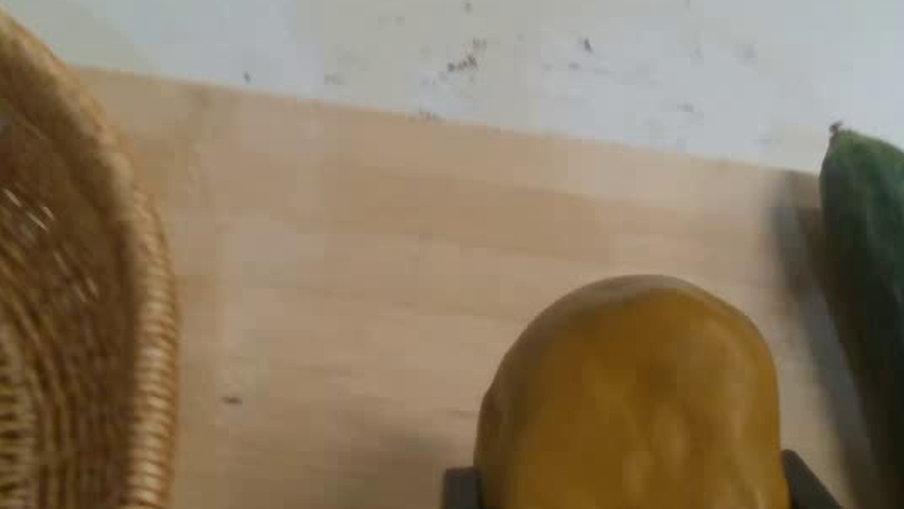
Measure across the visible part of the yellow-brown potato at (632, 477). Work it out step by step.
Real size ≈ 4.6 cm
Edges: (485, 490), (779, 465)
Size in pixels = √((779 - 485)² + (490 - 465)²) = 295 px
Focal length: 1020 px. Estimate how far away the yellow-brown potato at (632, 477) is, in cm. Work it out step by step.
Depth = focal length × real size / size in pixels = 1020 × 4.6 / 295 = 15.9 cm
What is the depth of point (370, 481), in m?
0.295
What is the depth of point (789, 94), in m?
0.379
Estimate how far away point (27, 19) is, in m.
0.363
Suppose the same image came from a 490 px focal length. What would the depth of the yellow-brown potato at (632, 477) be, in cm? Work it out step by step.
Depth = focal length × real size / size in pixels = 490 × 4.6 / 295 = 7.6 cm
